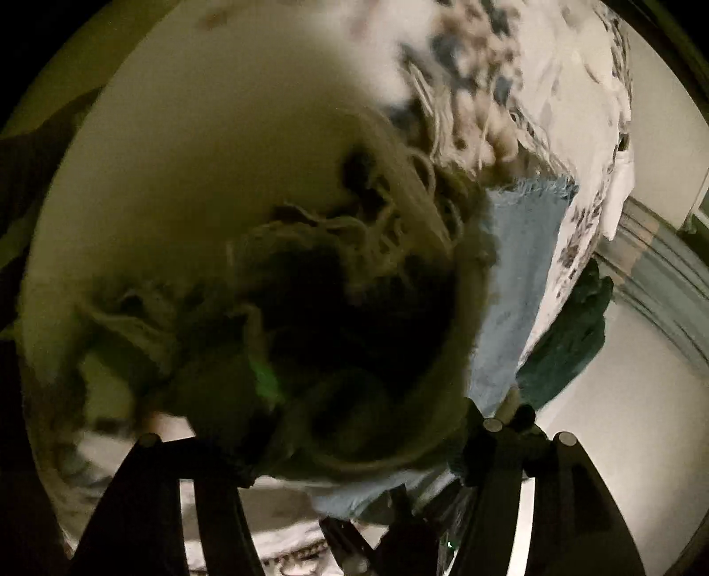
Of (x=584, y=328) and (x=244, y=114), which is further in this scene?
(x=584, y=328)

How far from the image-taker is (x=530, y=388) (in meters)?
1.114

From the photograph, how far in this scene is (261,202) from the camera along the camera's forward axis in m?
0.071

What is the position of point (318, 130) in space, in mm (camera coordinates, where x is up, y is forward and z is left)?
(48, 66, 11)

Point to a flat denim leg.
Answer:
(519, 284)

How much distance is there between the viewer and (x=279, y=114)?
0.058 meters

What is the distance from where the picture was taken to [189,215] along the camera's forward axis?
0.207 feet

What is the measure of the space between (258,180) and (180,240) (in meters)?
0.029

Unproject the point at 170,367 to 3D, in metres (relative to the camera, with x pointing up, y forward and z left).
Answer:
(-0.023, 0.072, 0.061)

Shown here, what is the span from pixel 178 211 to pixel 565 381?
1657 mm

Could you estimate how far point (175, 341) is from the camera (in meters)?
0.072

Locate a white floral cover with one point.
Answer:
(572, 111)

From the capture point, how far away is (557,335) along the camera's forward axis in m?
0.891

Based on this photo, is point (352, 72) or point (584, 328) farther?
point (584, 328)

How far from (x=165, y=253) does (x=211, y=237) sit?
0.051 ft

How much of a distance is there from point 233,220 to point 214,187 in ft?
0.038

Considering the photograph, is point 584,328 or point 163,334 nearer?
point 163,334

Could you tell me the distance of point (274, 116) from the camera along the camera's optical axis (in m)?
0.058

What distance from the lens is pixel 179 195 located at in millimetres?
59

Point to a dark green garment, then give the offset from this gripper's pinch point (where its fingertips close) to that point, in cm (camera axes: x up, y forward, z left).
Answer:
(572, 337), offset (-14.0, 77.9, -96.9)
